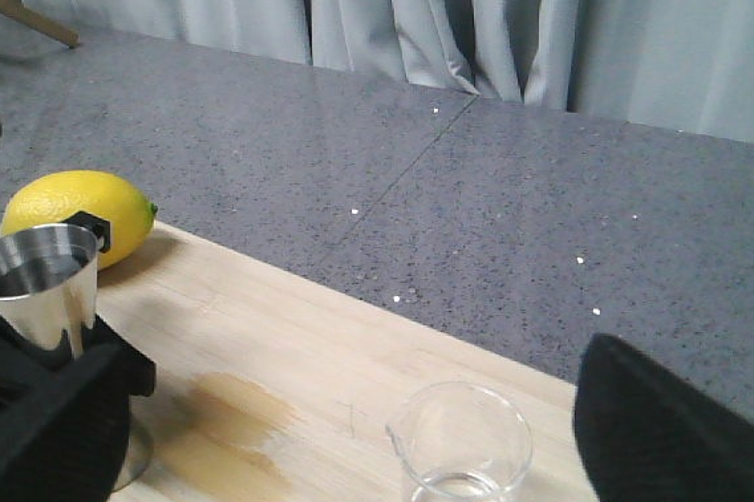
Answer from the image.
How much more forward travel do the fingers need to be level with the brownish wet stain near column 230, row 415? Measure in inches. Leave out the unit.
6.6
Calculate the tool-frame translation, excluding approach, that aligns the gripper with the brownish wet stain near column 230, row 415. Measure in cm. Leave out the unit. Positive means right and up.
(-6.3, -13.8)
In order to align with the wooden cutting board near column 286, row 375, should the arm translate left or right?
left
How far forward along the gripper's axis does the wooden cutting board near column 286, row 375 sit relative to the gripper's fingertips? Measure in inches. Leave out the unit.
7.5
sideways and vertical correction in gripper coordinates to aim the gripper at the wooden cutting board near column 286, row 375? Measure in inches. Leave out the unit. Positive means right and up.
(-1.5, -5.1)
